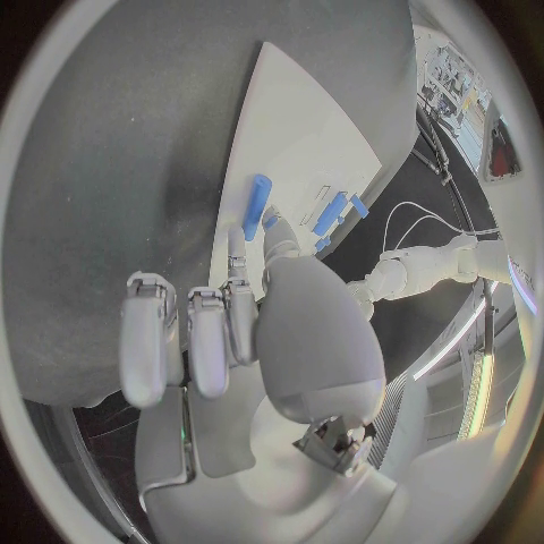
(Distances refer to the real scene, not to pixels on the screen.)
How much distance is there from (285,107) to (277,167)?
1.60 inches

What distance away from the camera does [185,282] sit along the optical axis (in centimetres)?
15.4

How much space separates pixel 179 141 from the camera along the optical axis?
0.198ft

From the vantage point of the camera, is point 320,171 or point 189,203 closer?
point 189,203

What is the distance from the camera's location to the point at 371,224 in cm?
67.6

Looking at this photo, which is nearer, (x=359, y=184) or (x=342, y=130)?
(x=342, y=130)

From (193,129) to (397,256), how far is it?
1.600 feet

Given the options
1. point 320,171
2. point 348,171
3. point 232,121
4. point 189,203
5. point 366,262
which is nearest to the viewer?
point 232,121

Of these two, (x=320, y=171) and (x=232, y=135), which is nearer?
(x=232, y=135)

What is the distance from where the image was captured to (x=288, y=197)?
0.505ft

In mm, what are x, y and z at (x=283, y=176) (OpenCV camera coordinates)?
(16, -68, 126)

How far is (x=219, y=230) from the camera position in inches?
5.00

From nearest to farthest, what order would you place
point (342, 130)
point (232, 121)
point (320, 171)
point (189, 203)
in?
point (232, 121)
point (189, 203)
point (342, 130)
point (320, 171)

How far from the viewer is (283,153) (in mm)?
106

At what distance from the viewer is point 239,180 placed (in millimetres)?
101

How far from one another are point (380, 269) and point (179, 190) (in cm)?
44.2

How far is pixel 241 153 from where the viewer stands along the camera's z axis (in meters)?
0.086

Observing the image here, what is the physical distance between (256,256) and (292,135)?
0.449ft

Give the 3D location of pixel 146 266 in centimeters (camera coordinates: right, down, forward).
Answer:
(-9.6, -0.3, 10.2)

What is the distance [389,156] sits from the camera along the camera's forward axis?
27.4 cm

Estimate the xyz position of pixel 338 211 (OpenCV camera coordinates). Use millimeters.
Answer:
(100, -68, 193)

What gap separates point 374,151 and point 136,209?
0.331m

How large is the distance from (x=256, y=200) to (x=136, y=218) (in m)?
0.081
